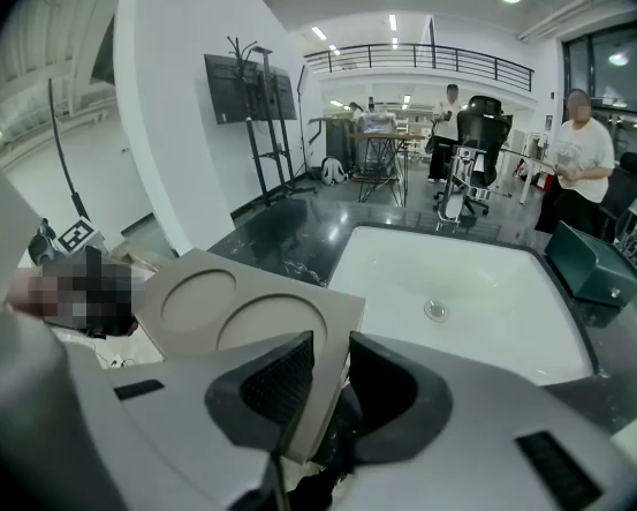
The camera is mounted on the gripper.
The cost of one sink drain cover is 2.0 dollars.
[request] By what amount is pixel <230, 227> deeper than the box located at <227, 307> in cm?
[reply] Approx. 66 centimetres
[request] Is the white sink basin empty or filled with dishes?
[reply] The white sink basin is empty.
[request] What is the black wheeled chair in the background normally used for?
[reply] It is normally used for sitting on, such as at a desk.
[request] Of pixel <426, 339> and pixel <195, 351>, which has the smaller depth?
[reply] Pixel <195, 351>
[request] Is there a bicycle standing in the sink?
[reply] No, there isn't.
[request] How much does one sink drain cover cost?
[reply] One sink drain cover costs 2.0 dollars.
